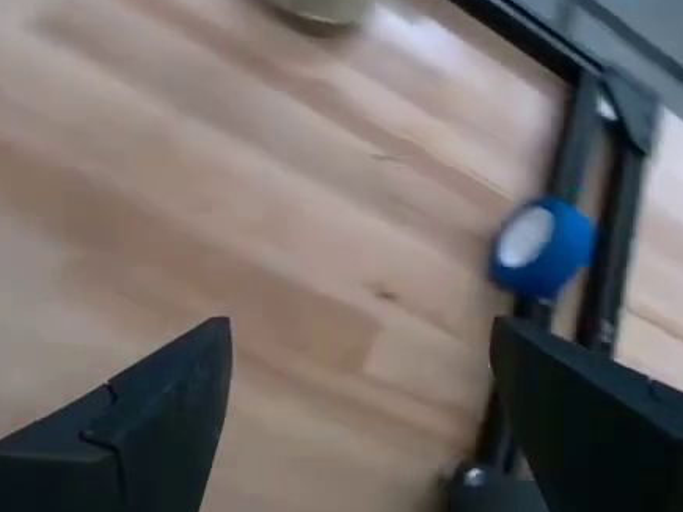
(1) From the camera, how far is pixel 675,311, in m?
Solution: 0.416 m.
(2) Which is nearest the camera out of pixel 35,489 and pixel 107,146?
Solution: Pixel 35,489.
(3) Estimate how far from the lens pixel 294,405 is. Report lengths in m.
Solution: 0.286 m.
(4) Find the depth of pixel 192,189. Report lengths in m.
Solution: 0.284 m.
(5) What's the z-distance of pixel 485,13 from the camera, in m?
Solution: 0.390 m.
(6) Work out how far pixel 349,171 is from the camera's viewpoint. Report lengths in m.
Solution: 0.327 m.
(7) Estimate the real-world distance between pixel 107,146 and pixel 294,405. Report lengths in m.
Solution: 0.176 m.
